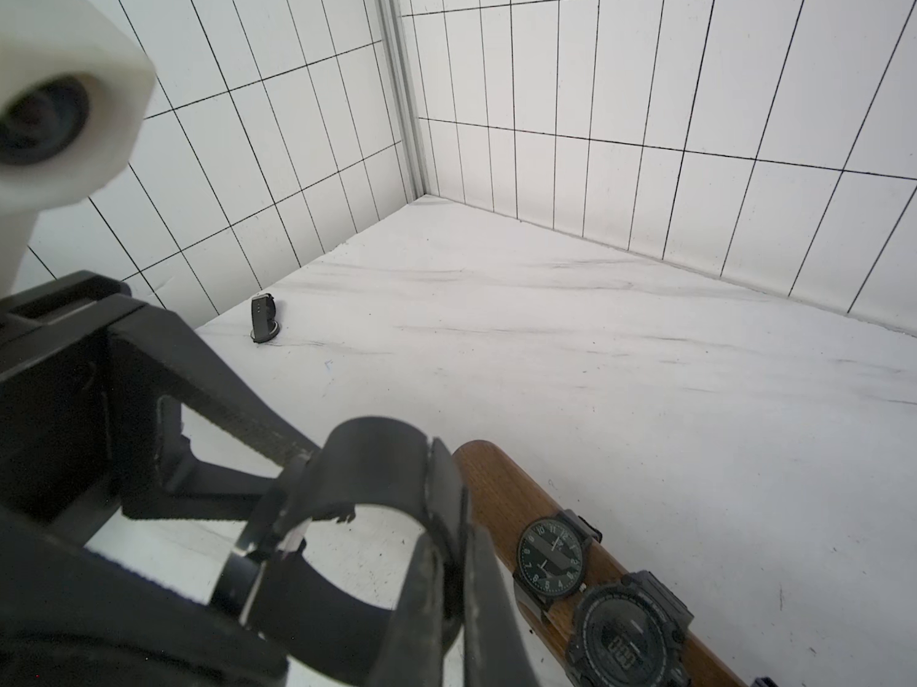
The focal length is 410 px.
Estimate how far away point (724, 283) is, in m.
0.536
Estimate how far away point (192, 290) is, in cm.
68.3
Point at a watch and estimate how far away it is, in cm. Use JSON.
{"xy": [633, 621], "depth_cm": 21.0}
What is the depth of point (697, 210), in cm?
53.9
